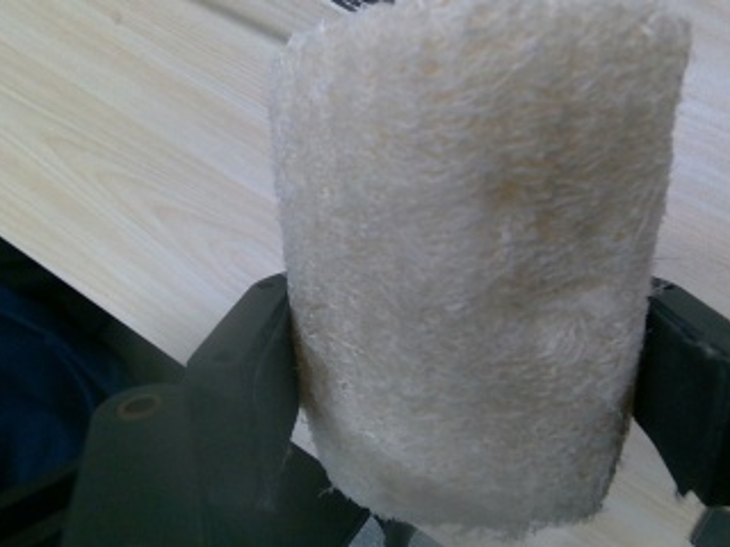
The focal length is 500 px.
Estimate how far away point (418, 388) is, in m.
0.072
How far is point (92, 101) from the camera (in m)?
0.264
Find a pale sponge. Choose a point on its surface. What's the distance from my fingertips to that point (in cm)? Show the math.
Where the fingertips would meet: at (453, 302), depth ≈ 11.2 cm
Pale sponge: at (473, 112), depth ≈ 5.6 cm
Ahead = object depth - fingertip depth = 5.6 - 11.2 = -5.6 cm
Right of the fingertips ≈ -0.2 cm
Down from the fingertips ≈ -2.5 cm
Distance = √(ahead² + right² + down²) = √((-5.6)² + (-0.2)² + (-2.5)²) = 6.1 cm
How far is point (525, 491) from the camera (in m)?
0.078
